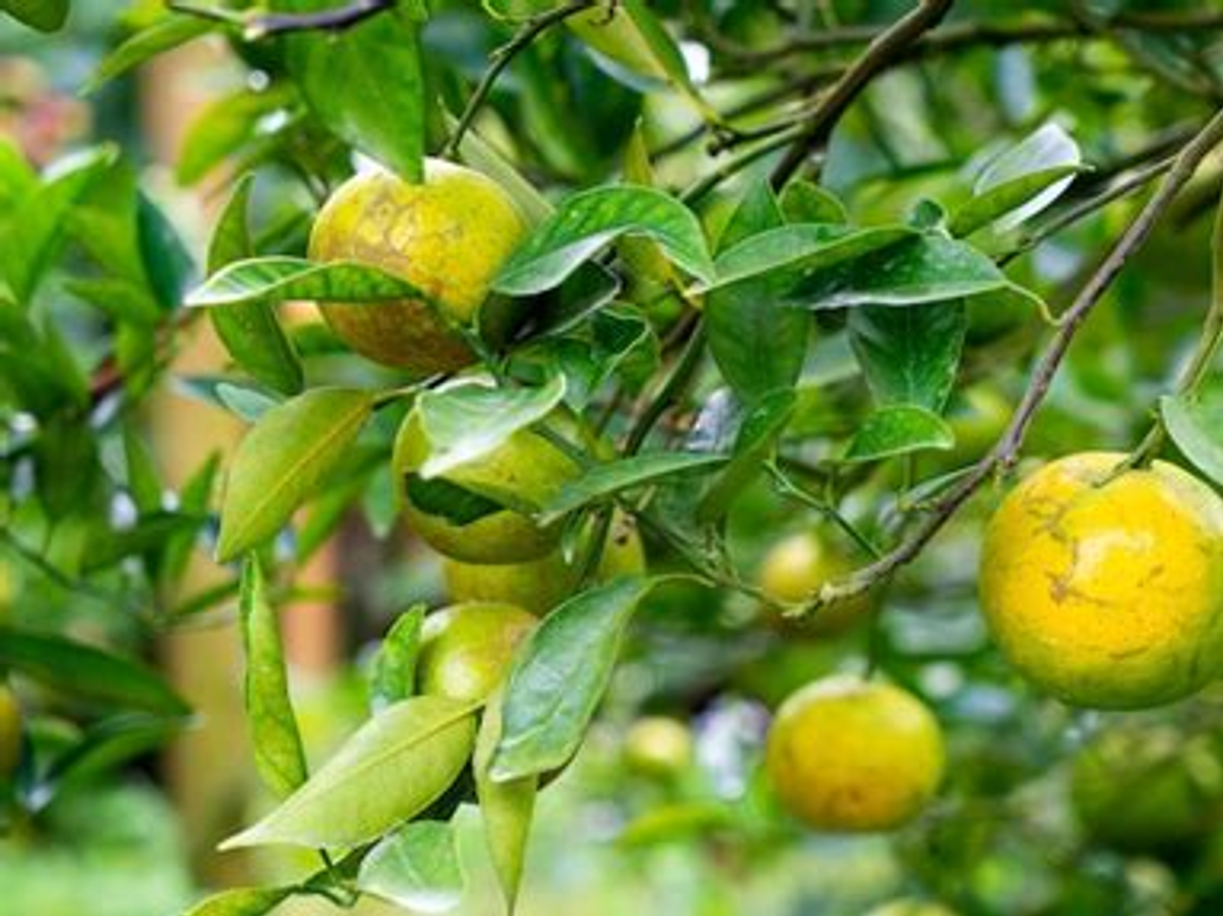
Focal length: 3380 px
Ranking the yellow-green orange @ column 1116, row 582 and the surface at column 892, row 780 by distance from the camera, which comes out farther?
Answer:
Probably the surface at column 892, row 780.
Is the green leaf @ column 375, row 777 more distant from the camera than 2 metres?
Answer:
nope
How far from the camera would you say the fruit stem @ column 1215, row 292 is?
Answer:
Roughly 0.885 metres from the viewpoint.
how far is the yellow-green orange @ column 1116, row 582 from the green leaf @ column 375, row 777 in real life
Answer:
About 0.192 metres apart.
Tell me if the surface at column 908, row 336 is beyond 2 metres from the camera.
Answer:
nope
